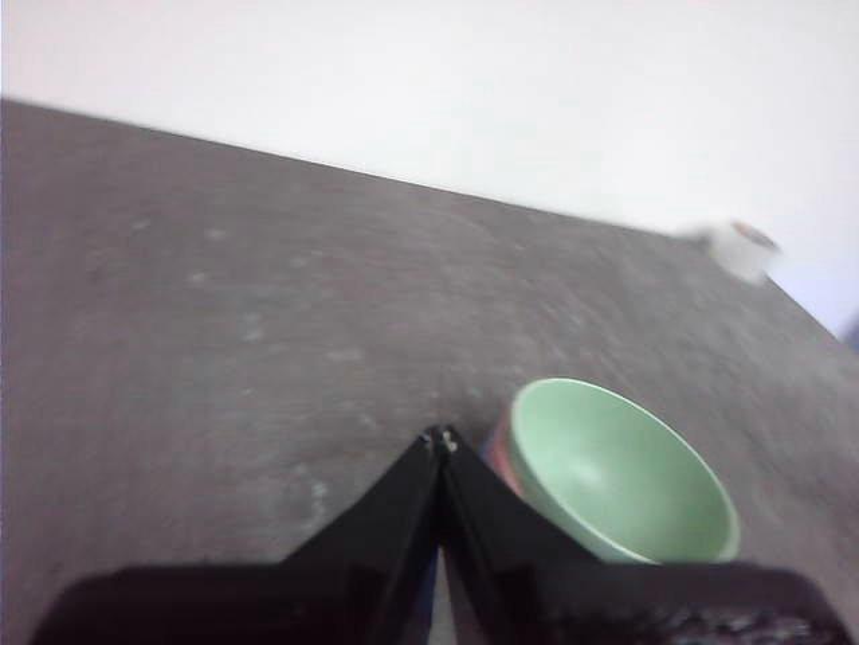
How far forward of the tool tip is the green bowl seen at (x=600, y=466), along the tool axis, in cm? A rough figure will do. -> ~28 cm
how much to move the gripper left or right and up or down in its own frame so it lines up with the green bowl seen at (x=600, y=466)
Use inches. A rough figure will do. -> right by 5 in; down by 7 in
